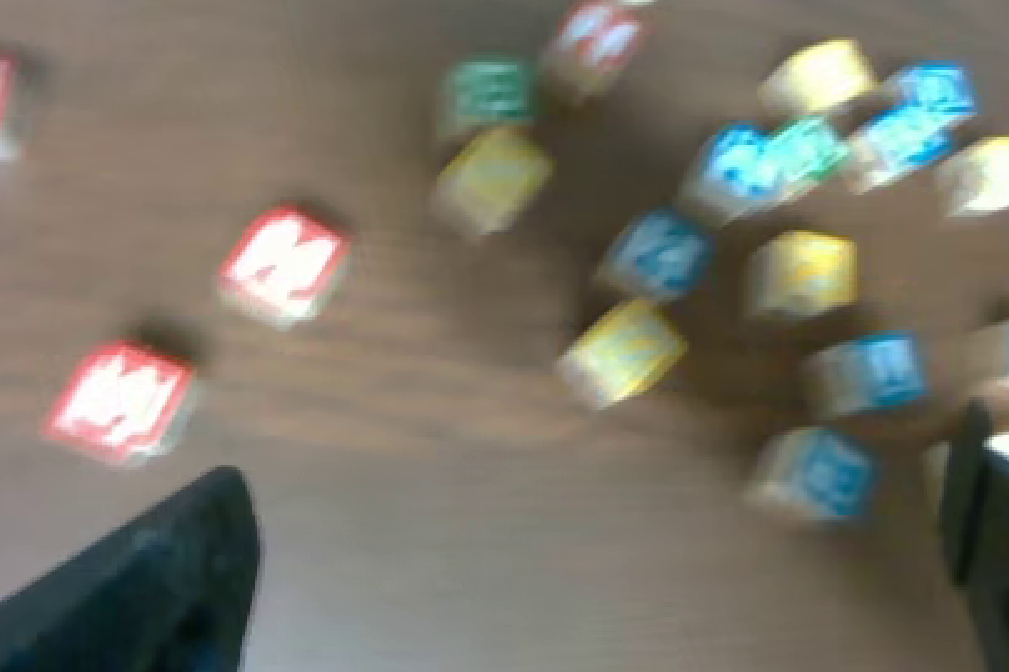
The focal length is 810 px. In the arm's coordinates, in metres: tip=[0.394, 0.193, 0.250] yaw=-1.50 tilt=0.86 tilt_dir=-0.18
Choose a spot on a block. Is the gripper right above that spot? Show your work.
Block: pixel (615, 360)
Going straight down, the gripper lands at: (416, 565)
Offset right in the image ≈ 0.072 m
Offset up in the image ≈ 0.080 m
Image right, in the arm's axes = (cos(yaw), sin(yaw)) = (cos(-1.50), sin(-1.50)) = (0.071, -0.997)
Image up, in the arm's axes = (-sin(yaw), cos(yaw)) = (0.997, 0.071)
Move = offset right * image right + offset up * image up = 0.072 * (0.071, -0.997) + 0.080 * (0.997, 0.071) = (0.085, -0.066) m
Target = tip + move = (0.394, 0.193) + (0.085, -0.066) = (0.479, 0.127) m
Distance to move = sqrt(0.085^2 + (-0.066)^2) = 0.108 m
Lined up (within 0.02 m)? 0.108 >= 0.02, so no
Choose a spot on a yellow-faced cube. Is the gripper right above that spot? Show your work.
Yellow-faced cube: pixel (493, 178)
Going straight down, the gripper lands at: (416, 565)
Offset right in the image ≈ 0.016 m
Offset up in the image ≈ 0.155 m
Image right, in the arm's axes = (cos(yaw), sin(yaw)) = (cos(-1.50), sin(-1.50)) = (0.071, -0.997)
Image up, in the arm's axes = (-sin(yaw), cos(yaw)) = (0.997, 0.071)
Move = offset right * image right + offset up * image up = 0.016 * (0.071, -0.997) + 0.155 * (0.997, 0.071) = (0.156, -0.005) m
Target = tip + move = (0.394, 0.193) + (0.156, -0.005) = (0.550, 0.188) m
Distance to move = sqrt(0.156^2 + (-0.005)^2) = 0.156 m
Lined up (within 0.02 m)? 0.156 >= 0.02, so no
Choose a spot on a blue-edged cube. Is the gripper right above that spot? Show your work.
Blue-edged cube: pixel (655, 261)
Going straight down, the gripper lands at: (416, 565)
Offset right in the image ≈ 0.098 m
Offset up in the image ≈ 0.134 m
Image right, in the arm's axes = (cos(yaw), sin(yaw)) = (cos(-1.50), sin(-1.50)) = (0.071, -0.997)
Image up, in the arm's axes = (-sin(yaw), cos(yaw)) = (0.997, 0.071)
Move = offset right * image right + offset up * image up = 0.098 * (0.071, -0.997) + 0.134 * (0.997, 0.071) = (0.141, -0.088) m
Target = tip + move = (0.394, 0.193) + (0.141, -0.088) = (0.535, 0.105) m
Distance to move = sqrt(0.141^2 + (-0.088)^2) = 0.166 m
Lined up (within 0.02 m)? 0.166 >= 0.02, so no
